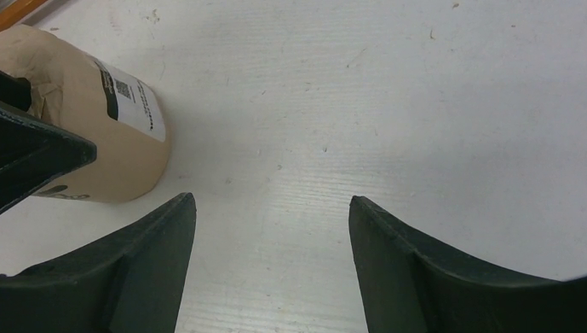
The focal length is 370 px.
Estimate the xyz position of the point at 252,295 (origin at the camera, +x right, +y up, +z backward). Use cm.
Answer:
(-3.1, -9.5, -27.4)

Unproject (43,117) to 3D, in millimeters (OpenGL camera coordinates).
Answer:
(-148, 29, -211)

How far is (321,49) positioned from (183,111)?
0.130 meters

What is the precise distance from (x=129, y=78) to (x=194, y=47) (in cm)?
7.2

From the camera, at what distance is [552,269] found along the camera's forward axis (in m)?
0.232

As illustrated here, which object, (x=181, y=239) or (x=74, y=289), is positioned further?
(x=181, y=239)

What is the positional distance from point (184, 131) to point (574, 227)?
288 millimetres

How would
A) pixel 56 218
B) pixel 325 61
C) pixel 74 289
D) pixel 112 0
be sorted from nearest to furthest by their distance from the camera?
pixel 74 289, pixel 325 61, pixel 56 218, pixel 112 0

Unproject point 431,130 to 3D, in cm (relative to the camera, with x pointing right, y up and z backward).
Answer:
(9.8, 2.6, -26.6)

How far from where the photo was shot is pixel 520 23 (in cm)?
26.5

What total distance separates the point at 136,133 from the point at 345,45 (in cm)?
17.6

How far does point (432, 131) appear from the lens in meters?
0.265

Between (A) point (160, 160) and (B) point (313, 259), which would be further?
(A) point (160, 160)

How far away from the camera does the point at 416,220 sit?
257 mm

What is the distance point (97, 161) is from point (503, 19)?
0.303 metres

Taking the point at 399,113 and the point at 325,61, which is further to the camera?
the point at 325,61

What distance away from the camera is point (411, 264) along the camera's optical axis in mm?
83

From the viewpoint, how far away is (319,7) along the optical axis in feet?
1.008

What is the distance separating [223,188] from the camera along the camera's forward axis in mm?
297

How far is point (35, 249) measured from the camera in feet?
1.087

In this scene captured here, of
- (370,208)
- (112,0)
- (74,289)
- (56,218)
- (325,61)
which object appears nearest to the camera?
(74,289)

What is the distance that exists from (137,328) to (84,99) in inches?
7.35

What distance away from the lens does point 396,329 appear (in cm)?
9.3
